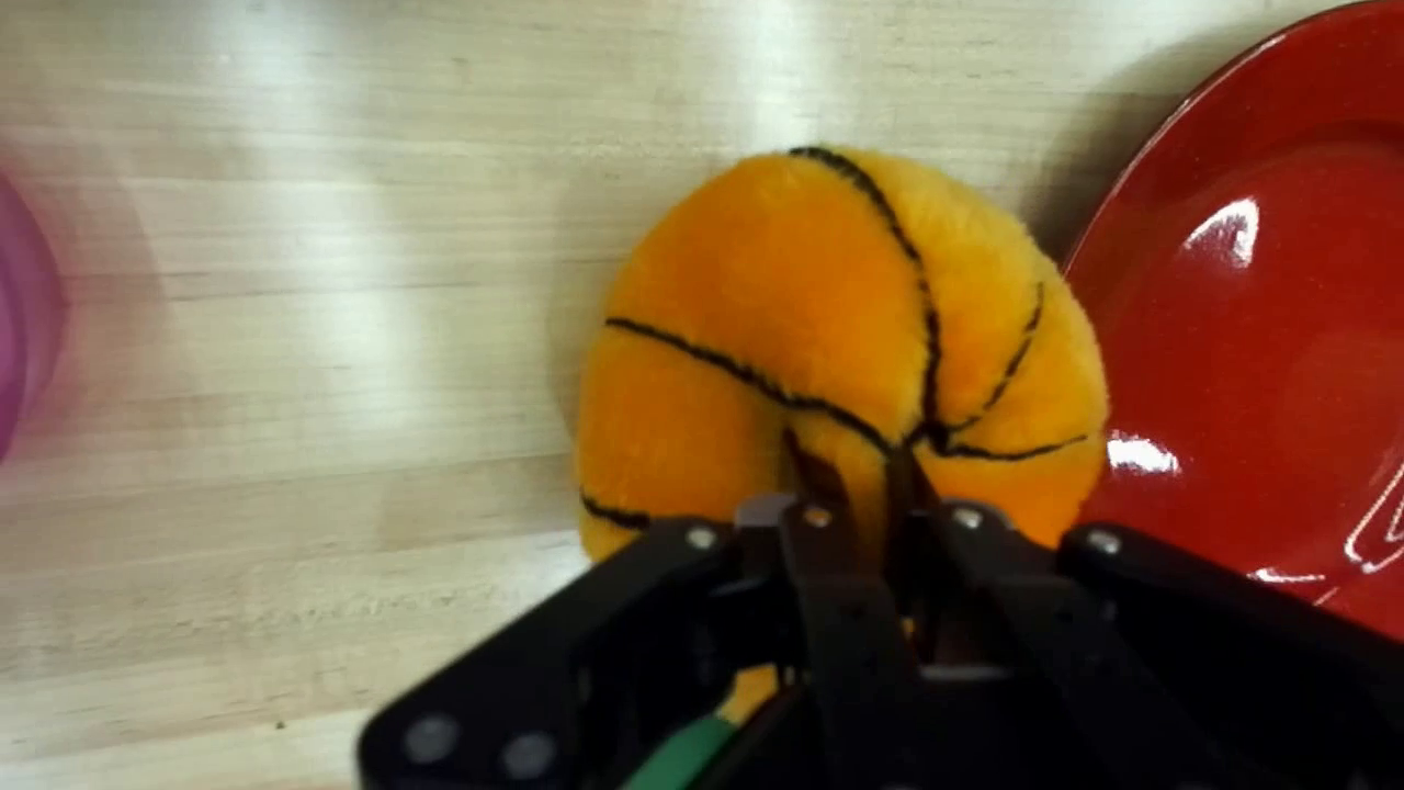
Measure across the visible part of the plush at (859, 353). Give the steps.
True size ≈ 10.7 cm
Endpoints: (588, 353), (1098, 353)
Apparent size = 1098 − 588 = 510 px
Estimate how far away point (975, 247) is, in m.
0.157
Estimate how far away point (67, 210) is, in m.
0.198
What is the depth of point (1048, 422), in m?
0.159
